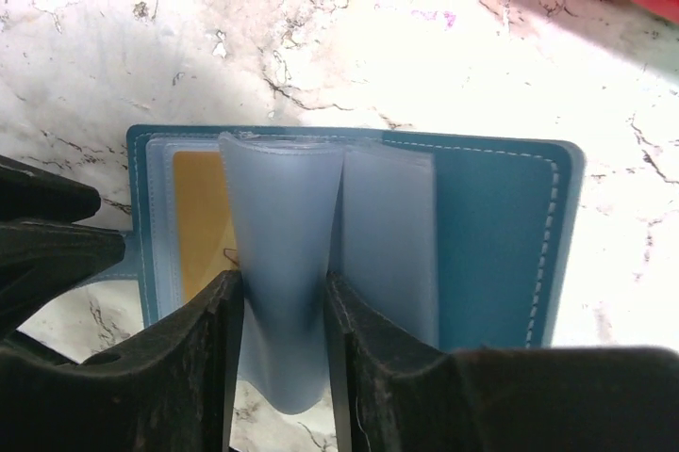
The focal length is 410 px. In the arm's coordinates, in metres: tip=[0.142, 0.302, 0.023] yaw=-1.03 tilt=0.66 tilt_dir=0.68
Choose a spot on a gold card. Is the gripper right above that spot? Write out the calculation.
Gold card: at (200, 226)
Spot straight below the gripper: (282, 280)
Error right in the picture: about -0.029 m
Error up in the picture: about 0.020 m
Picture right, in the arm's axes = (cos(yaw), sin(yaw)) = (cos(-1.03), sin(-1.03)) = (0.515, -0.857)
Picture up, in the arm's axes = (-sin(yaw), cos(yaw)) = (0.857, 0.515)
Move = error right * picture right + error up * picture up = -0.029 * (0.515, -0.857) + 0.020 * (0.857, 0.515) = (0.002, 0.035) m
Goal = tip + move = (0.142, 0.302) + (0.002, 0.035) = (0.144, 0.337) m
Length of the move = sqrt(0.002^2 + 0.035^2) = 0.035 m
Lined up (within 0.02 m)? 0.035 >= 0.02, so no
